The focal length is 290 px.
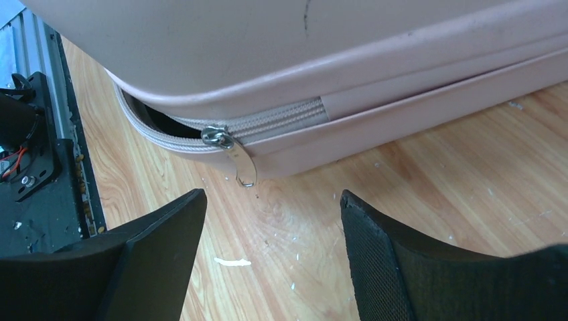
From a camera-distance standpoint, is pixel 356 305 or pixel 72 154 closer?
pixel 356 305

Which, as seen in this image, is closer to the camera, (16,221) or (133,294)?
(133,294)

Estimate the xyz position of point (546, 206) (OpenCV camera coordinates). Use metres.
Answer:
(0.165, 0.030, 0.177)

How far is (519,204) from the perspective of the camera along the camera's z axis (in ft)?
0.597

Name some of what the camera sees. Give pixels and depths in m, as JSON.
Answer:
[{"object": "small white scrap", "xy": [232, 262], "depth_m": 0.235}]

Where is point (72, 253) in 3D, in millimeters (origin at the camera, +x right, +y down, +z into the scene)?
(-49, 22, 67)

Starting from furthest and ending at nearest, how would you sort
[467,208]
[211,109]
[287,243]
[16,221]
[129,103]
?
[16,221]
[287,243]
[467,208]
[129,103]
[211,109]

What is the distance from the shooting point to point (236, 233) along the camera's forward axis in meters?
0.243

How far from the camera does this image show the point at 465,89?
14.8 cm

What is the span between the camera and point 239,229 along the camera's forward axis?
243mm

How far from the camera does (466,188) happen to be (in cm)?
19.5

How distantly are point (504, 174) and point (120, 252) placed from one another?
0.223 meters

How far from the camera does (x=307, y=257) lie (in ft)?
0.710

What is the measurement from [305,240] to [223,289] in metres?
0.078

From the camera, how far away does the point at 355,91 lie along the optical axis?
12.2 centimetres

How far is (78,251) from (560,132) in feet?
0.865

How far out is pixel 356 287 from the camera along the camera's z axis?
0.112 m
